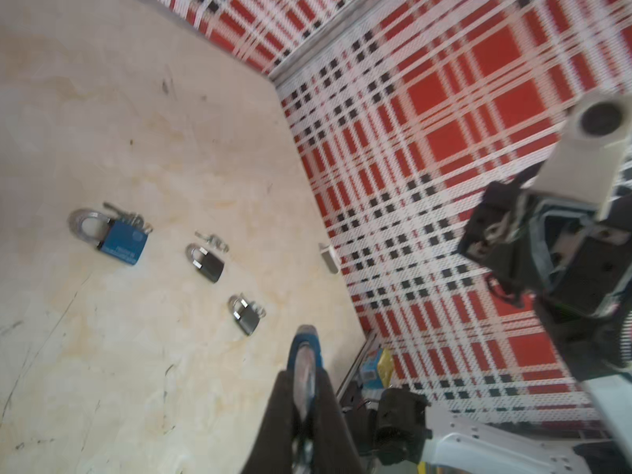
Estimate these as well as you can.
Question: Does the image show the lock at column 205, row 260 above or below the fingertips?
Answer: above

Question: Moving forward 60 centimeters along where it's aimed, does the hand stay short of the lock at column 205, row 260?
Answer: no

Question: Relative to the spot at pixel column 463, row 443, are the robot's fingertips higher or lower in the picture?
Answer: higher

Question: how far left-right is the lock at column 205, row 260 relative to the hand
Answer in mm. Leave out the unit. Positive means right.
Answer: -125

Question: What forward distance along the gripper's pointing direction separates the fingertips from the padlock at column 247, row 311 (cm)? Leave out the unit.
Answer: 23.6

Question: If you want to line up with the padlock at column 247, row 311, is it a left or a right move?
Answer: left

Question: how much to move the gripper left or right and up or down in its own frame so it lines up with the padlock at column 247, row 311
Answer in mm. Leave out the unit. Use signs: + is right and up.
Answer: (-75, -178)

